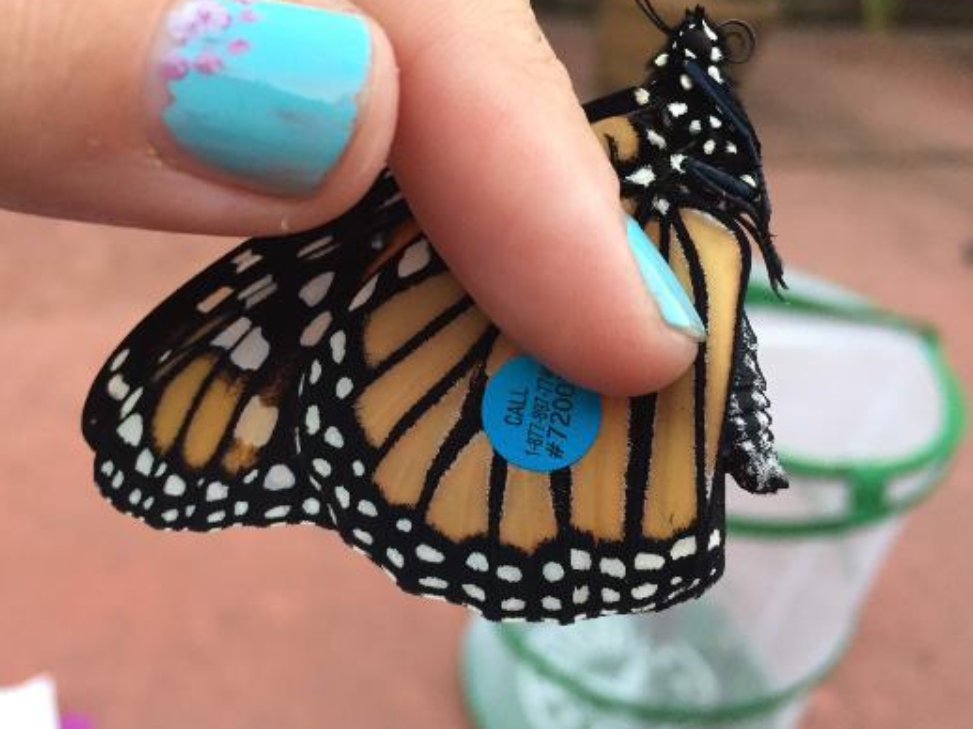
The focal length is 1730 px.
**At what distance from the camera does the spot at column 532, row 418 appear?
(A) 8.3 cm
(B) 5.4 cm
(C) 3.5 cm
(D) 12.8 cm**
(D) 12.8 cm

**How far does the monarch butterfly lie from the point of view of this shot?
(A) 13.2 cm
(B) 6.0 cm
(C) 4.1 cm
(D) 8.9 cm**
(A) 13.2 cm

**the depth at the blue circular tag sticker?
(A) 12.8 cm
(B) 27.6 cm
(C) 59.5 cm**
(A) 12.8 cm

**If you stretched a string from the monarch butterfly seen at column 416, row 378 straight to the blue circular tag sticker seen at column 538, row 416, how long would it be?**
1.0 cm.

